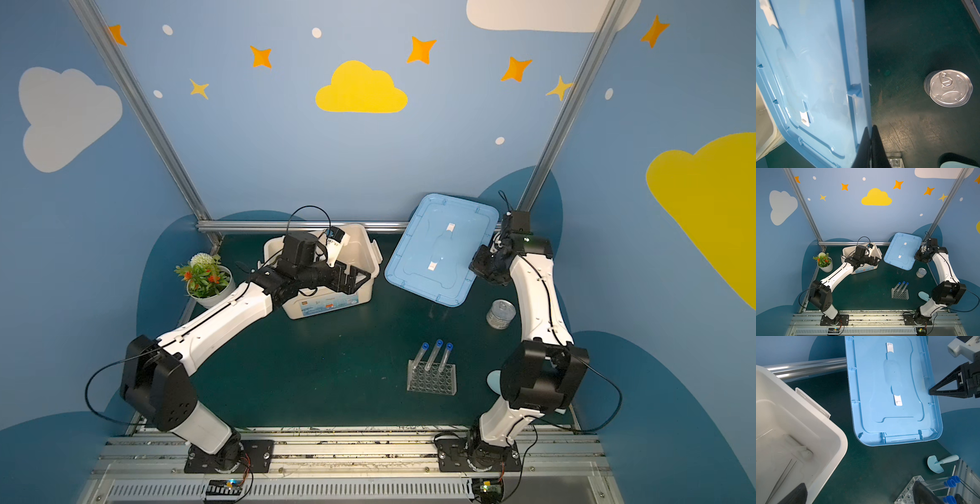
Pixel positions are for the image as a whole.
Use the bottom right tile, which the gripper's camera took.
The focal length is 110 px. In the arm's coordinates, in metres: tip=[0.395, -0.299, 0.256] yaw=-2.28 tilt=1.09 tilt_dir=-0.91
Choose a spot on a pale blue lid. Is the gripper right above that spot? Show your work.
Pale blue lid: at (890, 378)
Going straight down, the gripper lands at: (825, 496)
Offset right in the picture ≈ 0.098 m
Offset up in the picture ≈ 0.230 m
Picture right, in the arm's axes = (cos(yaw), sin(yaw)) = (cos(-2.28), sin(-2.28)) = (-0.651, -0.759)
Picture up, in the arm's axes = (-sin(yaw), cos(yaw)) = (0.759, -0.651)
Move = offset right × picture right + offset up × picture up = 0.098 × (-0.651, -0.759) + 0.230 × (0.759, -0.651) = (0.111, -0.224) m
Goal = tip + move = (0.395, -0.299) + (0.111, -0.224) = (0.506, -0.523) m
Distance to move = √(0.111² + (-0.224)²) = 0.250 m
Lined up (within 0.02 m)? 0.250 ≥ 0.02, so no
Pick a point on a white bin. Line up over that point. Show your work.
White bin: at (824, 429)
Going straight down, the gripper lands at: (825, 496)
Offset right in the picture ≈ -0.035 m
Offset up in the picture ≈ 0.095 m
Picture right, in the arm's axes = (cos(yaw), sin(yaw)) = (cos(-2.28), sin(-2.28)) = (-0.651, -0.759)
Picture up, in the arm's axes = (-sin(yaw), cos(yaw)) = (0.759, -0.651)
Move = offset right × picture right + offset up × picture up = -0.035 × (-0.651, -0.759) + 0.095 × (0.759, -0.651) = (0.095, -0.035) m
Goal = tip + move = (0.395, -0.299) + (0.095, -0.035) = (0.490, -0.334) m
Distance to move = √(0.095² + (-0.035)²) = 0.101 m
Lined up before the move (within 0.02 m)? 0.101 ≥ 0.02, so no
